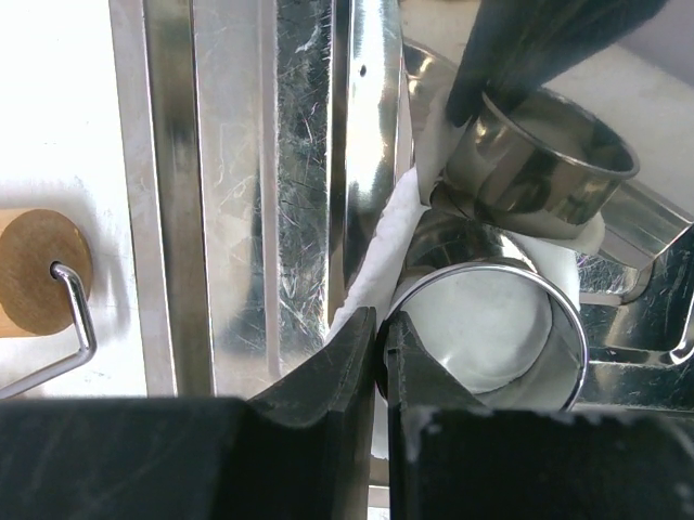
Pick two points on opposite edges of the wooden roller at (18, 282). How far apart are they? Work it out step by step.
Physical span ≈ 3.7 cm
Endpoints: (18, 209), (18, 336)
Apparent span = 336 − 209 = 127 px
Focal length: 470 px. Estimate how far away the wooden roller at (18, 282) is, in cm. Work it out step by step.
Depth = focal length × physical span ÷ apparent span = 470 × 3.7 ÷ 127 = 13.7 cm
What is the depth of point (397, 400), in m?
0.079
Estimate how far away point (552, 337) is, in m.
0.167
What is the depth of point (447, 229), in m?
0.158
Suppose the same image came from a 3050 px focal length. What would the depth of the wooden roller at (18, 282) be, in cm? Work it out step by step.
Depth = focal length × physical span ÷ apparent span = 3050 × 3.7 ÷ 127 = 88.9 cm
